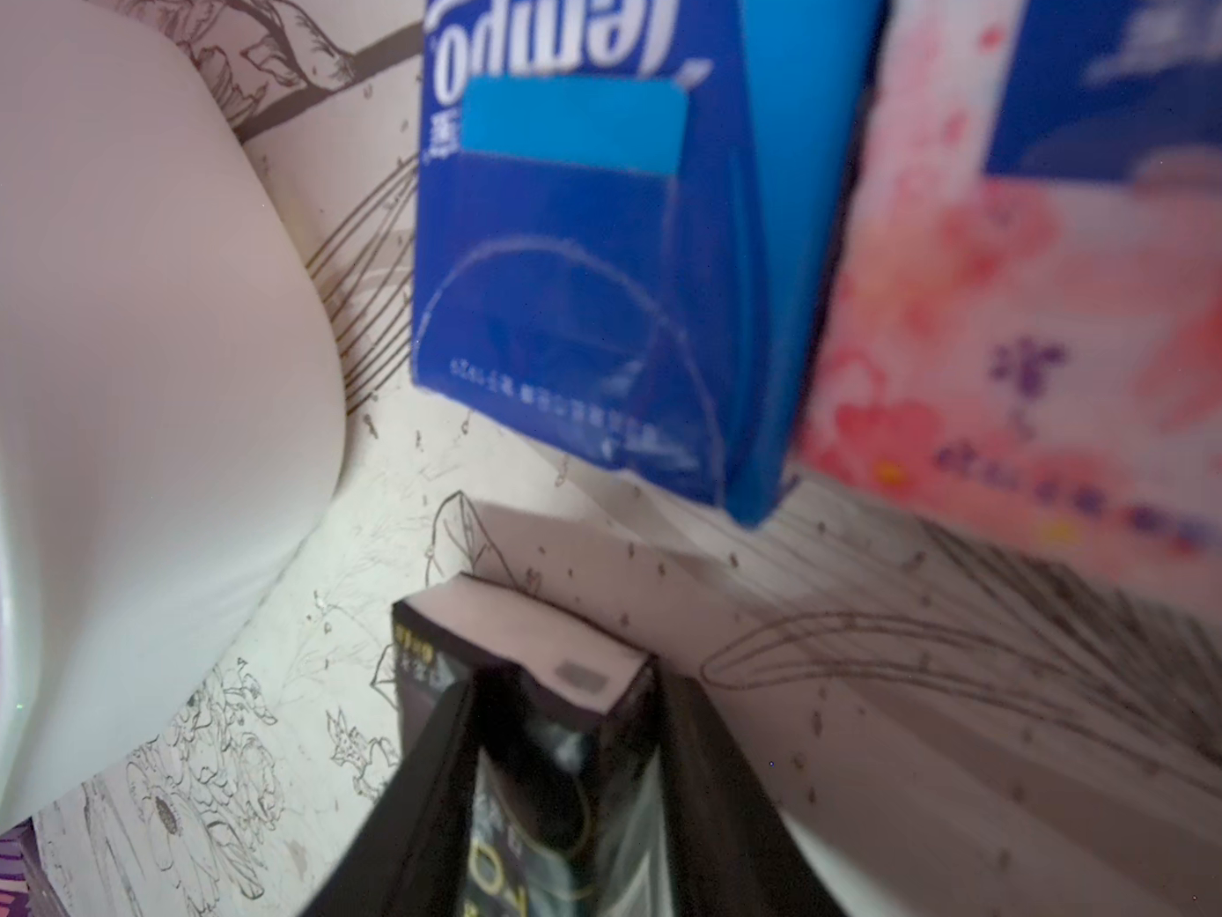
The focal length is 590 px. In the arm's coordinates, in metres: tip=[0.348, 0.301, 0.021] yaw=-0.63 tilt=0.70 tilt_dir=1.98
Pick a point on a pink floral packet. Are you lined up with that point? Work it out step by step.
Pink floral packet: pixel (1122, 368)
Going straight down, the gripper lands at: (575, 716)
Error right in the image ~ 0.058 m
Error up in the image ~ 0.058 m
Image right, in the arm's axes = (cos(yaw), sin(yaw)) = (cos(-0.63), sin(-0.63)) = (0.808, -0.589)
Image up, in the arm's axes = (-sin(yaw), cos(yaw)) = (0.589, 0.808)
Move = error right * image right + error up * image up = 0.058 * (0.808, -0.589) + 0.058 * (0.589, 0.808) = (0.081, 0.013) m
Goal = tip + move = (0.348, 0.301) + (0.081, 0.013) = (0.429, 0.314) m
Length of the move = sqrt(0.081**2 + 0.013**2) = 0.082 m
Lined up (within 0.02 m)? 0.082 >= 0.02, so no
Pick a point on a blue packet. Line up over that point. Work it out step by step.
Blue packet: pixel (652, 19)
Going straight down, the gripper lands at: (575, 716)
Error right in the image ~ 0.023 m
Error up in the image ~ 0.085 m
Image right, in the arm's axes = (cos(yaw), sin(yaw)) = (cos(-0.63), sin(-0.63)) = (0.808, -0.589)
Image up, in the arm's axes = (-sin(yaw), cos(yaw)) = (0.589, 0.808)
Move = error right * image right + error up * image up = 0.023 * (0.808, -0.589) + 0.085 * (0.589, 0.808) = (0.069, 0.055) m
Goal = tip + move = (0.348, 0.301) + (0.069, 0.055) = (0.417, 0.356) m
Length of the move = sqrt(0.069**2 + 0.055**2) = 0.088 m
Lined up before moving (within 0.02 m)? 0.088 >= 0.02, so no
